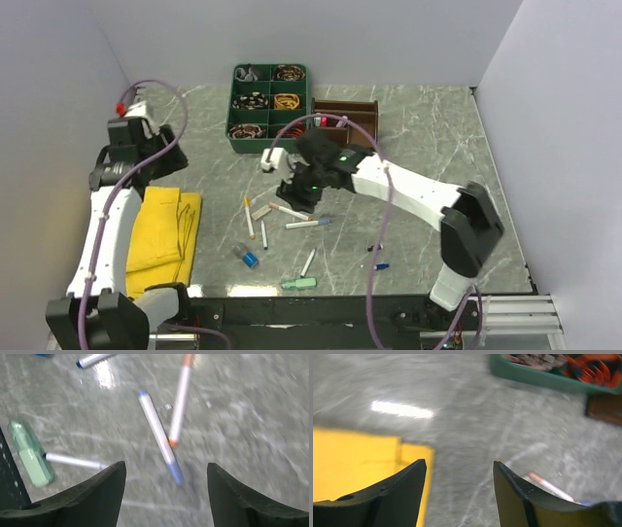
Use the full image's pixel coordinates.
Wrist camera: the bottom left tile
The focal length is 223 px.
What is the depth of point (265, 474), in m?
0.285
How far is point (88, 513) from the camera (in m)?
0.085
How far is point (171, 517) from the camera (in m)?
0.298
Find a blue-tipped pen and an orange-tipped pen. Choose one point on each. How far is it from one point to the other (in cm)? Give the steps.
Blue-tipped pen: pixel (159, 434), depth ≈ 26.7 cm
Orange-tipped pen: pixel (181, 390), depth ≈ 25.8 cm
Offset in the image plane ≈ 5.8 cm
Depth offset = 26.7 - 25.8 = 0.9 cm
Distance = √(offset in the image plane² + depth offset²) = √(5.8² + 0.9²) = 5.9 cm
